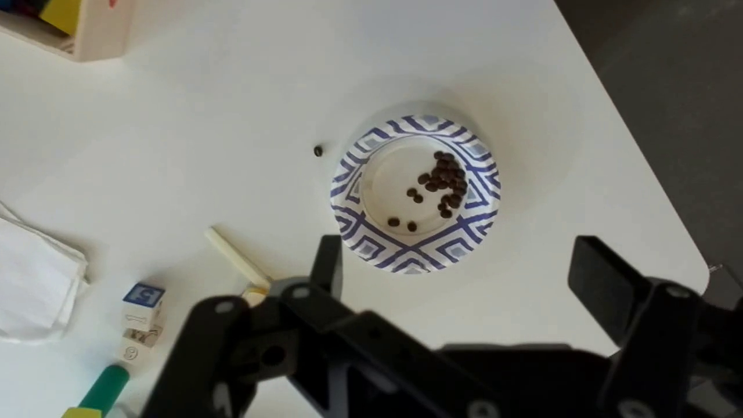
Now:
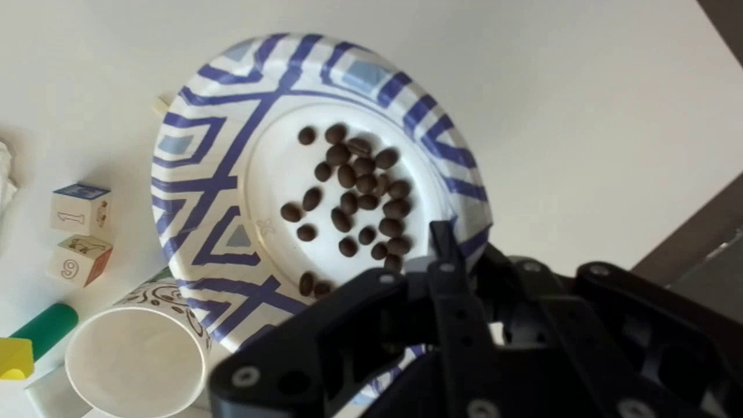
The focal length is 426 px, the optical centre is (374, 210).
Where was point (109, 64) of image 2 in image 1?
[173, 200]
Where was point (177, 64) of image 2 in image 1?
[229, 204]
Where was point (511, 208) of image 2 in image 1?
[489, 324]
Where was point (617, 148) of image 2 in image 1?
hidden
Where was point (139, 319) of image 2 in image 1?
hidden
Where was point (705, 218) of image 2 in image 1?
hidden
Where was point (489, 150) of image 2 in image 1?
[476, 281]
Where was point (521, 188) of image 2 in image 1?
[499, 310]
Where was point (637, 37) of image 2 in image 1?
[611, 210]
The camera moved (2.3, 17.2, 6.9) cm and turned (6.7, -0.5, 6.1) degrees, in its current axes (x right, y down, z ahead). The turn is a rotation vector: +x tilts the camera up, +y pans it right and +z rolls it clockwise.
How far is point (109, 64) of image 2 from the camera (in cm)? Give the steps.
Match in image 1: (173, 200)
Lens distortion: small
Corrected for the turn = (173, 200) rotated by (-6.7, 0.5, -6.1) degrees = (179, 271)
Disparity in y = 271 - 64 = 207 px
Pixels from centre = 271 - 210 = 61 px
Depth = (focal length · move down - pixels from centre · move ahead) / disparity = (426 · 17.2 - 61 · 6.9) / 207 = (7327.2 - 420.9) / 207 = 6906.3 / 207 = 33.4 cm
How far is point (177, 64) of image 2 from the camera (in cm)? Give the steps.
Match in image 1: (229, 204)
Lens distortion: small
Corrected for the turn = (229, 204) rotated by (-6.7, 0.5, -6.1) degrees = (235, 269)
Disparity in y = 269 - 64 = 205 px
Pixels from centre = 269 - 210 = 59 px
Depth = (focal length · move down - pixels from centre · move ahead) / disparity = (426 · 17.2 - 59 · 6.9) / 205 = (7327.2 - 407.1) / 205 = 6920.1 / 205 = 33.8 cm
